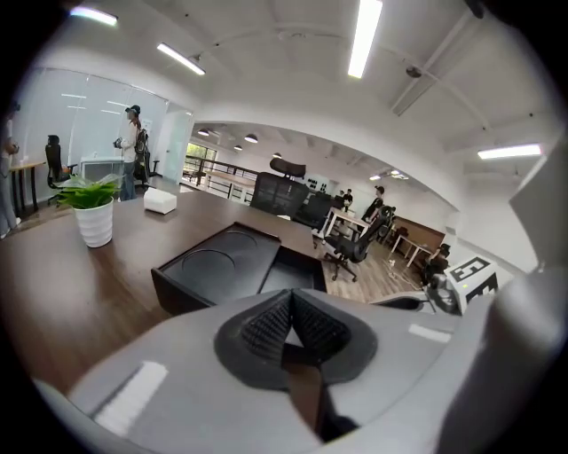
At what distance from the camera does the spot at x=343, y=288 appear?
about 156 cm

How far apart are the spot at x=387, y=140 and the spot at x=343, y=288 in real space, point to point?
about 304 cm

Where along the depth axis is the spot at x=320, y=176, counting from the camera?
about 405 cm

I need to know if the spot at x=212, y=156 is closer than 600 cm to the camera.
yes

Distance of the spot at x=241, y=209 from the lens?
about 73 cm

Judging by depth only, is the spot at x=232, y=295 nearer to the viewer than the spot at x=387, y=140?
yes

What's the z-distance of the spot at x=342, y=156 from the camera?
about 383 cm

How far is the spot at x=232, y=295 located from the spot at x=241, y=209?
about 63 cm

